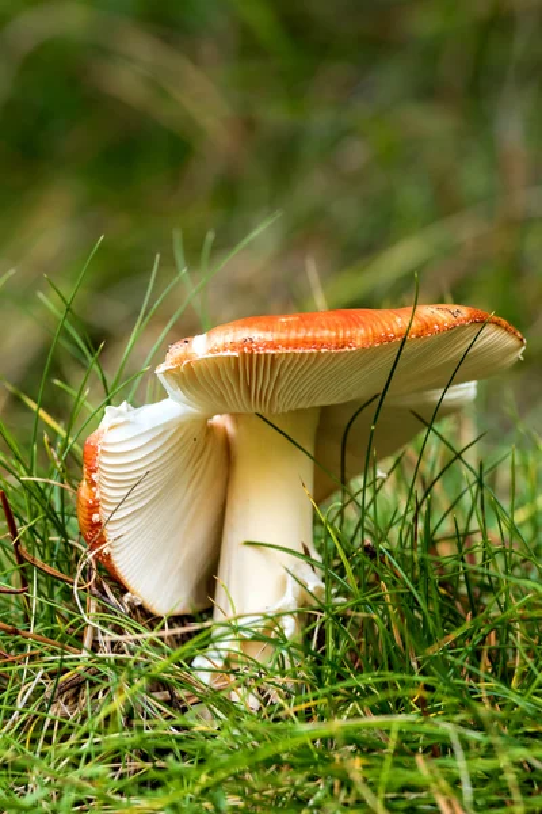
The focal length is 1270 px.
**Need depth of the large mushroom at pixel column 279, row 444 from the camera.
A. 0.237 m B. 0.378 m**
B

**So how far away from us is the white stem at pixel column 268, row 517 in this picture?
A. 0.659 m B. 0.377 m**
B

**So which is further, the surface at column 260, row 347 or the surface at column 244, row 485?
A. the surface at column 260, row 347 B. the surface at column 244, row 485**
B

